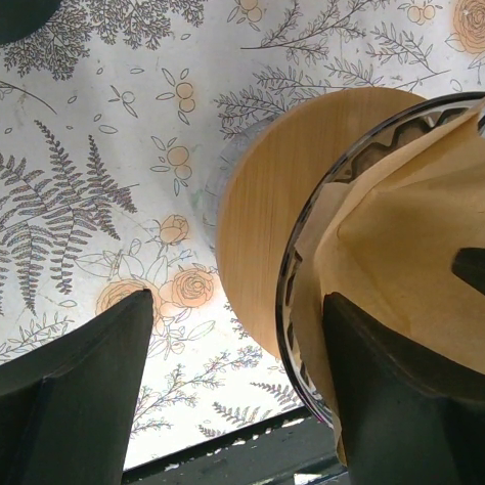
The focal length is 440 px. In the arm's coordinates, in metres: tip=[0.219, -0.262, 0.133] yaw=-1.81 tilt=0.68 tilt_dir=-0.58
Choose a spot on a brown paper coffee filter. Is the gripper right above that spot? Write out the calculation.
Brown paper coffee filter: at (484, 239)
Where the gripper would land: (224, 280)
Error right in the image ≈ 0.064 m
Error up in the image ≈ 0.025 m
Image right, in the arm's axes = (cos(yaw), sin(yaw)) = (cos(-1.81), sin(-1.81)) = (-0.237, -0.972)
Image up, in the arm's axes = (-sin(yaw), cos(yaw)) = (0.972, -0.237)
Move = error right * image right + error up * image up = 0.064 * (-0.237, -0.972) + 0.025 * (0.972, -0.237) = (0.009, -0.068) m
Goal = tip + move = (0.219, -0.262) + (0.009, -0.068) = (0.228, -0.330) m
Length of the move = sqrt(0.009^2 + (-0.068)^2) = 0.069 m
Lined up (within 0.02 m)? 0.069 >= 0.02, so no
